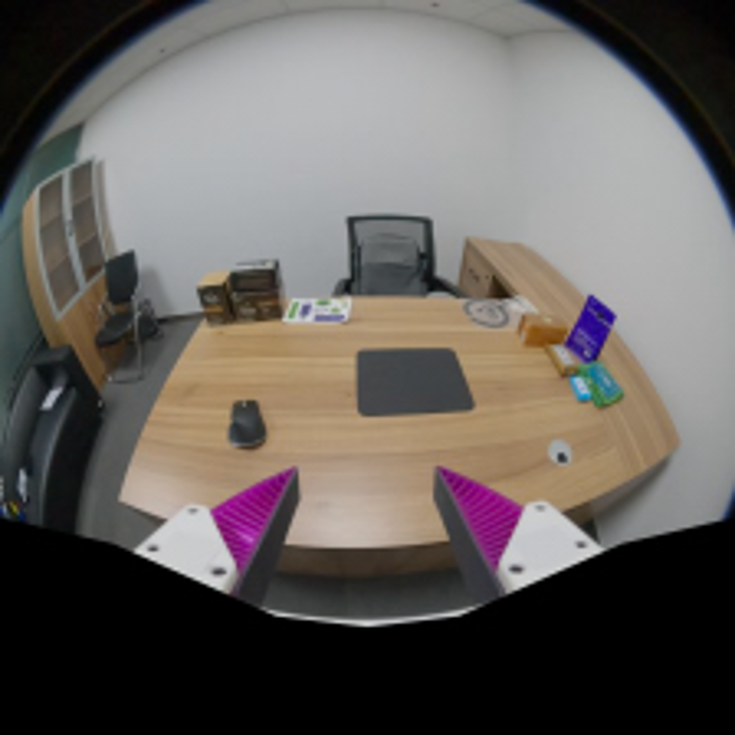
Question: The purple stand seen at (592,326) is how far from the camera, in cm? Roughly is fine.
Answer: roughly 67 centimetres

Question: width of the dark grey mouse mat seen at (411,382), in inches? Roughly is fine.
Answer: roughly 10 inches

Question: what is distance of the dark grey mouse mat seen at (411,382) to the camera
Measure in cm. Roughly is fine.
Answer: roughly 65 centimetres

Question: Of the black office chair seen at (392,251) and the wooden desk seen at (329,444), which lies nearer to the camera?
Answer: the wooden desk

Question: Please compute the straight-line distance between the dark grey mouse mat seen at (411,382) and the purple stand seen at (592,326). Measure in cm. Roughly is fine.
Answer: roughly 61 centimetres

